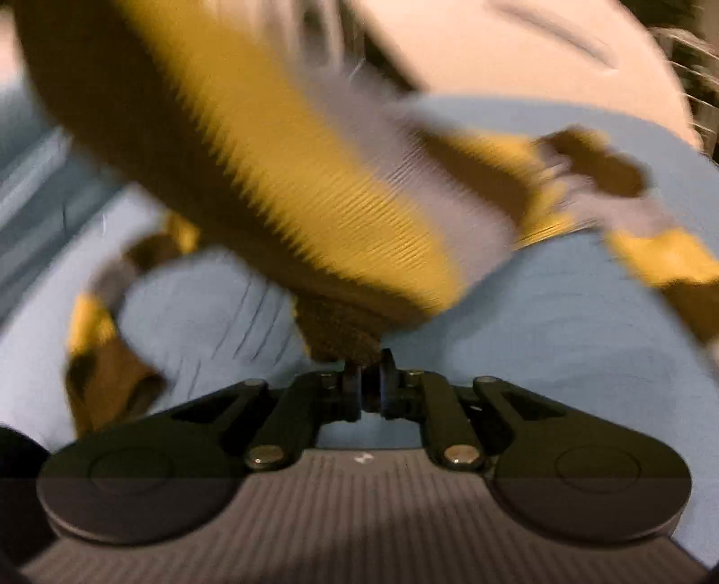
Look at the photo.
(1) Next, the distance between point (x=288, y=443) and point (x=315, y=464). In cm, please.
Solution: ~0.8 cm
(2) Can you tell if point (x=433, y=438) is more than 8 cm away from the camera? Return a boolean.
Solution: false
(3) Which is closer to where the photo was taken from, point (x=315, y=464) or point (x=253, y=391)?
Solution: point (x=315, y=464)
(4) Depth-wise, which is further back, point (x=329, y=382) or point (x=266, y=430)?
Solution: point (x=329, y=382)
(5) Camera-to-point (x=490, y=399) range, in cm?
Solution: ~7.8 cm
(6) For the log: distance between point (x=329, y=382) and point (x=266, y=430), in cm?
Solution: ~3.5 cm
